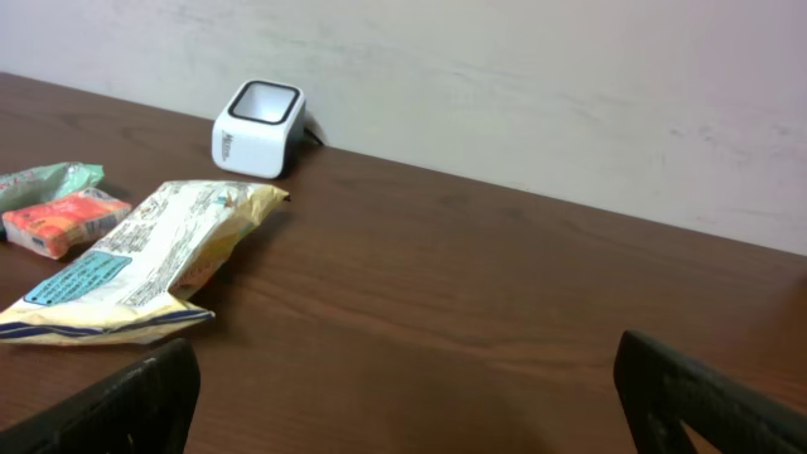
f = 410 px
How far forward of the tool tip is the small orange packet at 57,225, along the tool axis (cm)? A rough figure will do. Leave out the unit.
21
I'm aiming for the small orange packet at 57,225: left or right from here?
left
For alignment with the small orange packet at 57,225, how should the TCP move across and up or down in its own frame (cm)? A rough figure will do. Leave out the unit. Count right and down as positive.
(-27, 6)
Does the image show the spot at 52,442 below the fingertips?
yes
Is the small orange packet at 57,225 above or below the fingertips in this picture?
above
